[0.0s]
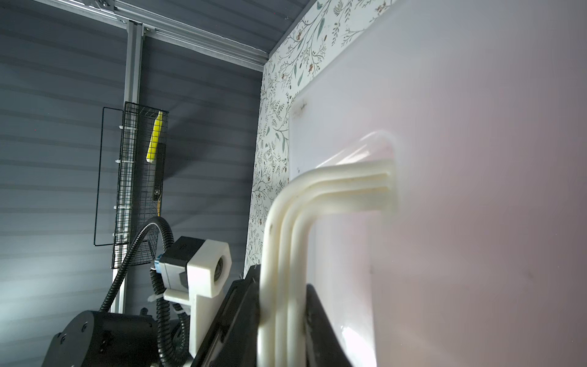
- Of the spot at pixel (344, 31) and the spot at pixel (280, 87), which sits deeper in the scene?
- The spot at pixel (280, 87).
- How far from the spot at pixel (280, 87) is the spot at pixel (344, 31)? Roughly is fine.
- Approx. 24 cm.
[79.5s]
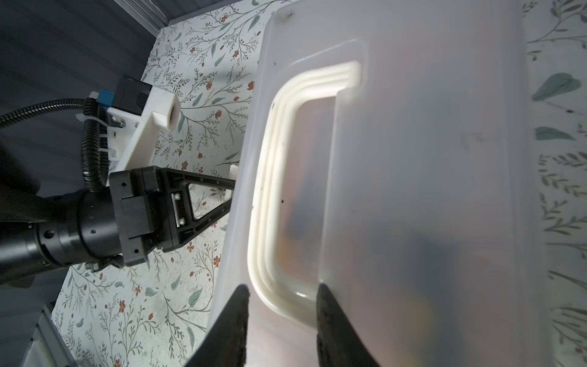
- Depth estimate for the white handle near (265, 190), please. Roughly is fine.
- Approx. 13 cm.
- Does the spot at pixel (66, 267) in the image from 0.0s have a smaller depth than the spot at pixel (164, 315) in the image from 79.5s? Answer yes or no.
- No.
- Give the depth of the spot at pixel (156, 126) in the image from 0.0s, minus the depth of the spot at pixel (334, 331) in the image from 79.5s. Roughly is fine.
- 43 cm.
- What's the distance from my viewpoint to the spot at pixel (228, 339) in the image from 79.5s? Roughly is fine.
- Approx. 6 cm.
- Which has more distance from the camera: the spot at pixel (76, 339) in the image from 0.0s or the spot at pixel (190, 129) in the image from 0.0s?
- The spot at pixel (190, 129) in the image from 0.0s.
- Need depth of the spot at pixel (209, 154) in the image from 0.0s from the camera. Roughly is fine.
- Approx. 69 cm.
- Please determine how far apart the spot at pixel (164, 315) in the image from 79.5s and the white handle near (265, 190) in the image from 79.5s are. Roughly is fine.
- Approx. 30 cm.
